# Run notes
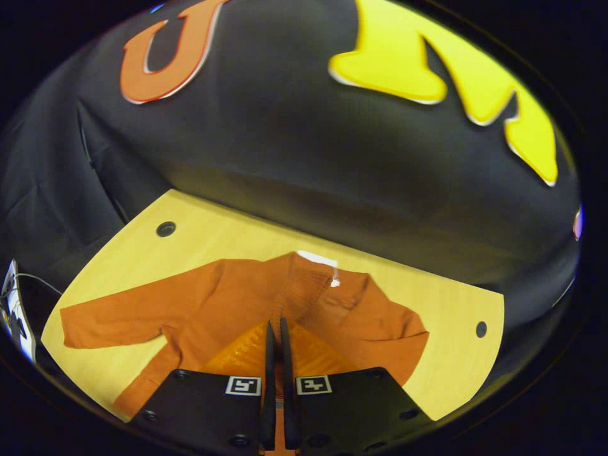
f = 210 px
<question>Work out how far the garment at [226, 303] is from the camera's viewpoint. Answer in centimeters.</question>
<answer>30.9</answer>
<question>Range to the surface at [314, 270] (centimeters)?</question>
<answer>38.9</answer>
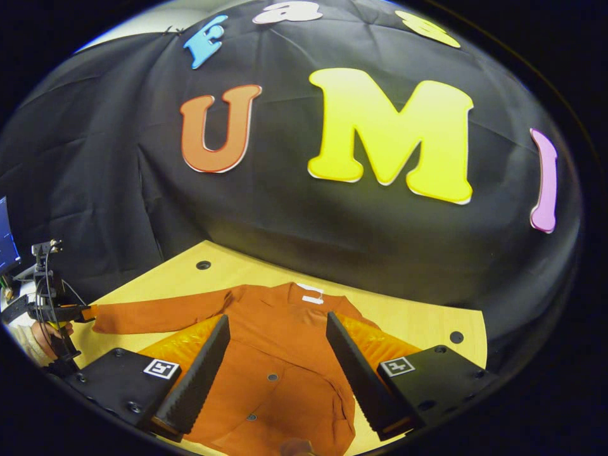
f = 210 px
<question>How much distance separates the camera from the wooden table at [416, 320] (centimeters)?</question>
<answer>46.8</answer>
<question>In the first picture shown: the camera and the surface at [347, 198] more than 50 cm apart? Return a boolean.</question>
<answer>False</answer>
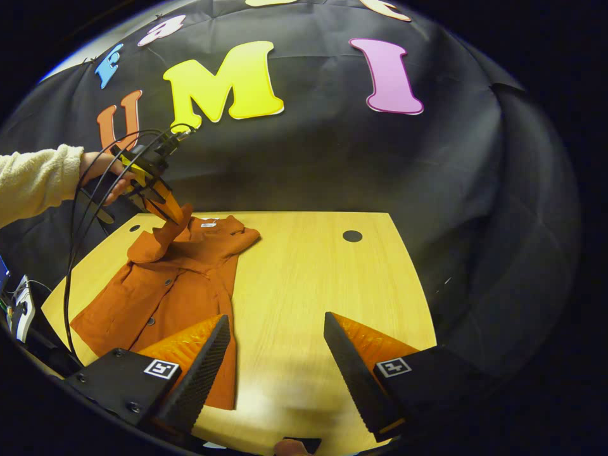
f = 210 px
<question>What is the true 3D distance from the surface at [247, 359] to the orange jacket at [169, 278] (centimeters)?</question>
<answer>29.3</answer>
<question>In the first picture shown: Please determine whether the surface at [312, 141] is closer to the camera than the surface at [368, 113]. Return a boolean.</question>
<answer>False</answer>
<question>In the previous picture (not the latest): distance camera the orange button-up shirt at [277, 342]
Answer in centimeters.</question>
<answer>37.9</answer>
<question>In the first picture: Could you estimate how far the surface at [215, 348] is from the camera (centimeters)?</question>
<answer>24.5</answer>
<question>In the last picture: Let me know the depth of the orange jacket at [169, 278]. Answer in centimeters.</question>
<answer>39.6</answer>
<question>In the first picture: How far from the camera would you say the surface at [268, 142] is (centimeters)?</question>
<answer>26.4</answer>
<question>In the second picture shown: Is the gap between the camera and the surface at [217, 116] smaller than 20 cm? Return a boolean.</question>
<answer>False</answer>
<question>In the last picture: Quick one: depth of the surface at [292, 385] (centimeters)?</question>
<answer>21.3</answer>
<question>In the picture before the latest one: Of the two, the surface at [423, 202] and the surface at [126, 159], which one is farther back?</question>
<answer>surface at [126, 159]</answer>
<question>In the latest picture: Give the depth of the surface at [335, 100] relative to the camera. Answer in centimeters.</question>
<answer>42.3</answer>
